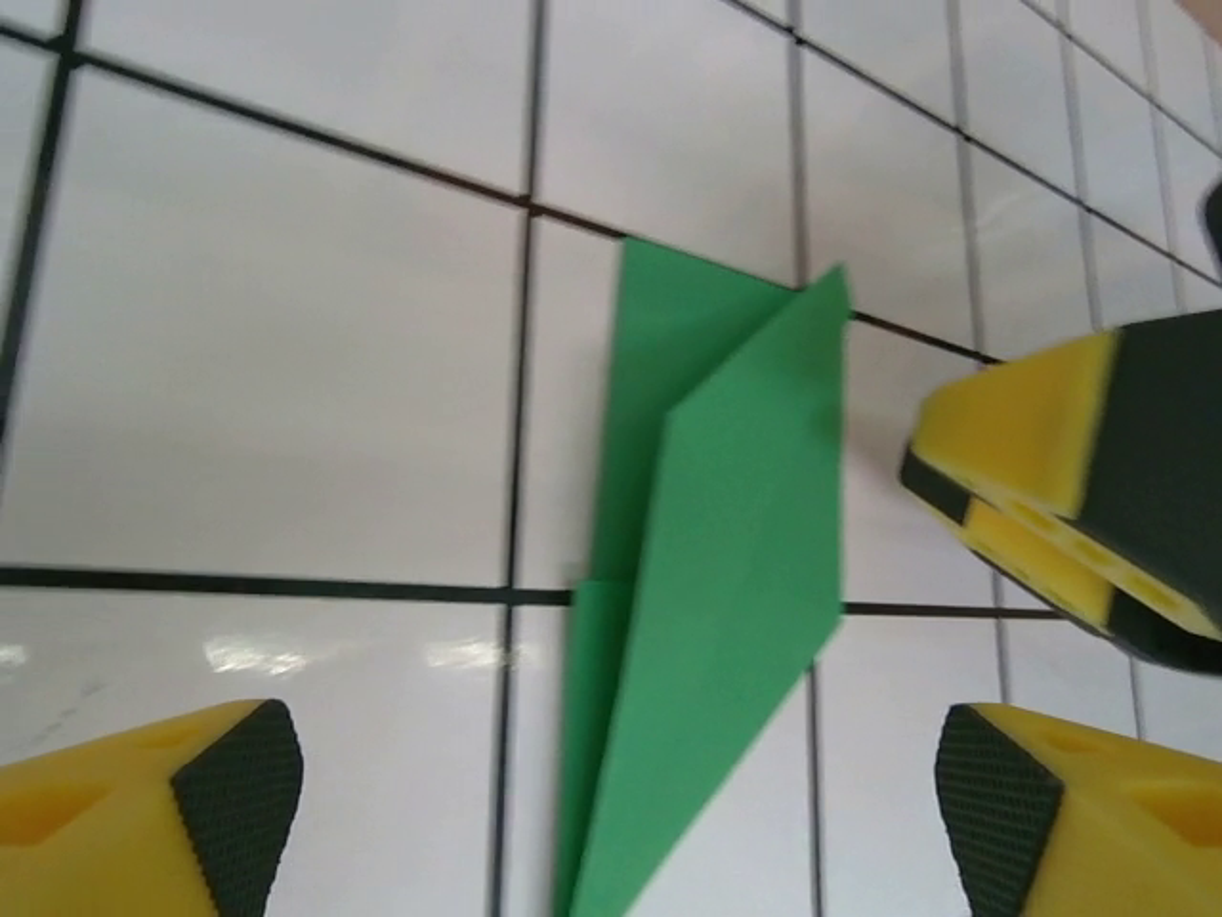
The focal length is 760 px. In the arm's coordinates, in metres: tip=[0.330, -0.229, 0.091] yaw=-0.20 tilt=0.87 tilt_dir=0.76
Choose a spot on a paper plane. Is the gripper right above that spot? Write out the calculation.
Paper plane: pixel (715, 574)
Spot straight below the gripper: (401, 691)
Error right in the picture ~ 0.080 m
Error up in the picture ~ 0.027 m
Picture right, in the arm's axes = (cos(yaw), sin(yaw)) = (cos(-0.20), sin(-0.20)) = (0.980, -0.199)
Picture up, in the arm's axes = (-sin(yaw), cos(yaw)) = (0.199, 0.980)
Move = error right * picture right + error up * picture up = 0.080 * (0.980, -0.199) + 0.027 * (0.199, 0.980) = (0.084, 0.011) m
New position = tip + move = (0.330, -0.229) + (0.084, 0.011) = (0.414, -0.218) m
Distance to move = sqrt(0.084**2 + 0.011**2) = 0.085 m
Lined up (within 0.02 m)? 0.085 >= 0.02, so no
